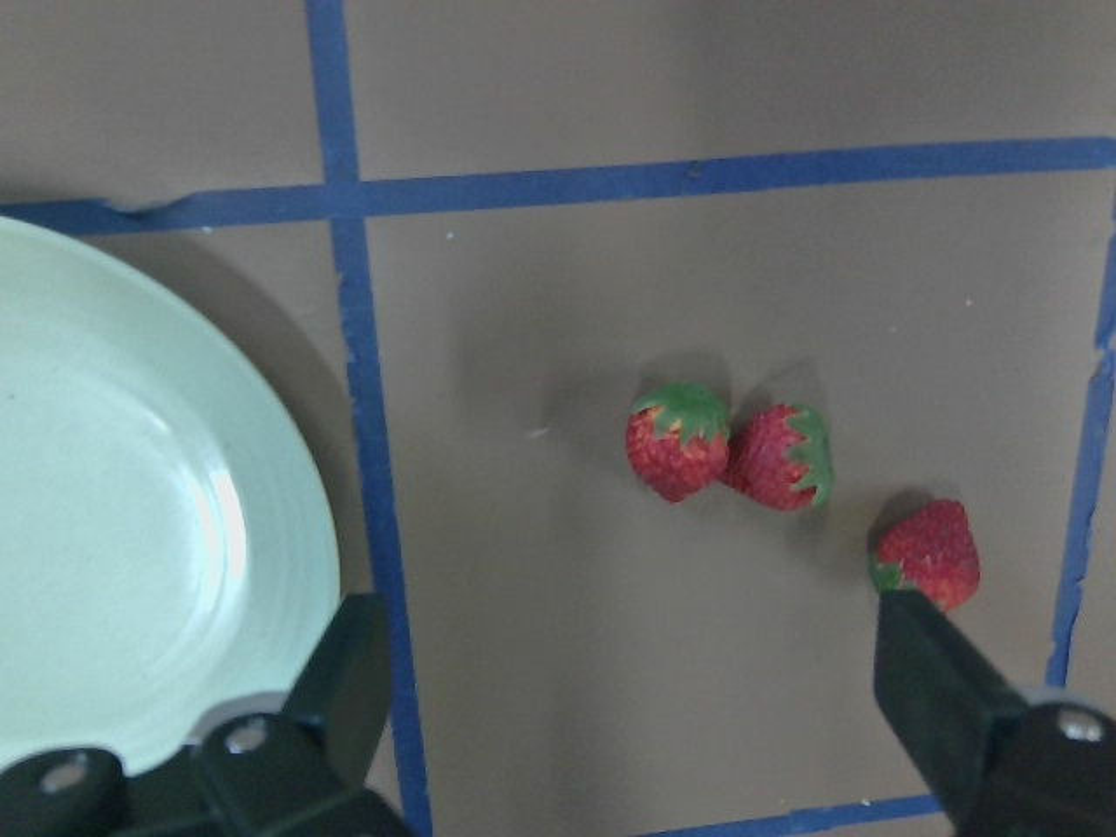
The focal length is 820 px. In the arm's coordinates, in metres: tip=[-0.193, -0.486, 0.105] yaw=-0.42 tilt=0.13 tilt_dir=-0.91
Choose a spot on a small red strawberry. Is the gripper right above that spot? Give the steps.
Small red strawberry: at (680, 422)
Where the gripper would land: (579, 454)
Error right in the image ~ 0.027 m
Error up in the image ~ 0.016 m
Image right, in the arm's axes = (cos(yaw), sin(yaw)) = (cos(-0.42), sin(-0.42)) = (0.913, -0.408)
Image up, in the arm's axes = (-sin(yaw), cos(yaw)) = (0.408, 0.913)
Move = error right * image right + error up * image up = 0.027 * (0.913, -0.408) + 0.016 * (0.408, 0.913) = (0.031, 0.004) m
Target = tip + move = (-0.193, -0.486) + (0.031, 0.004) = (-0.162, -0.482) m
Length of the move = sqrt(0.031**2 + 0.004**2) = 0.031 m
Lined up (within 0.02 m)? 0.031 >= 0.02, so no
